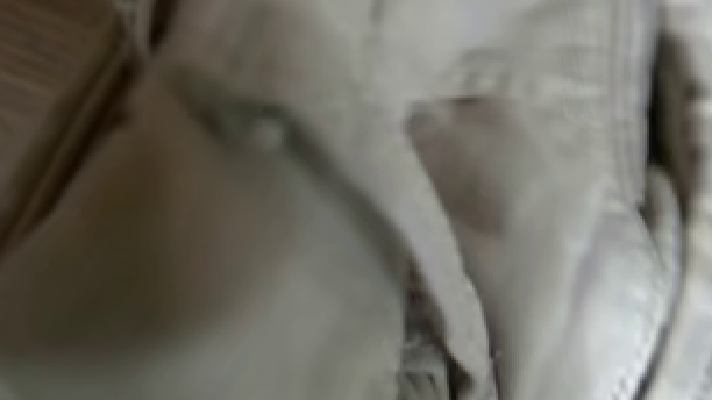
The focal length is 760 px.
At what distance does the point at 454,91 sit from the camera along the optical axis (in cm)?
30.0

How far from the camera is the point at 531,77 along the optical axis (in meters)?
0.304

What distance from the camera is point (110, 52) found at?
7.62 inches

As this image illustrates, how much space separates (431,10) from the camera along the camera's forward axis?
0.948 feet

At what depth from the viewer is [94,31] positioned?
18.9 cm

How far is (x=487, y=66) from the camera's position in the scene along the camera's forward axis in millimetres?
300

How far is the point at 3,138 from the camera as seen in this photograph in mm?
191

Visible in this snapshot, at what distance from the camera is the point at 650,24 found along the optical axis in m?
0.310
